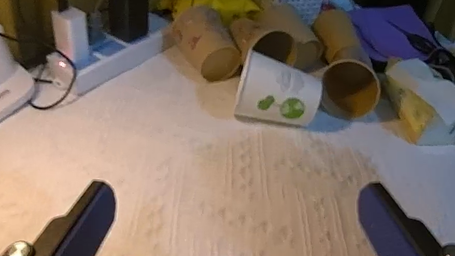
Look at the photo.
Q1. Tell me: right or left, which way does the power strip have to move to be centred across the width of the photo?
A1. right

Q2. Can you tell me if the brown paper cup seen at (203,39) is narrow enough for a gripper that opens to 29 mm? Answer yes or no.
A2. no

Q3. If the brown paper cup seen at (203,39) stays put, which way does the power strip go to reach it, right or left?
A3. right

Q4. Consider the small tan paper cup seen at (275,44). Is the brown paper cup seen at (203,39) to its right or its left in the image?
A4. left

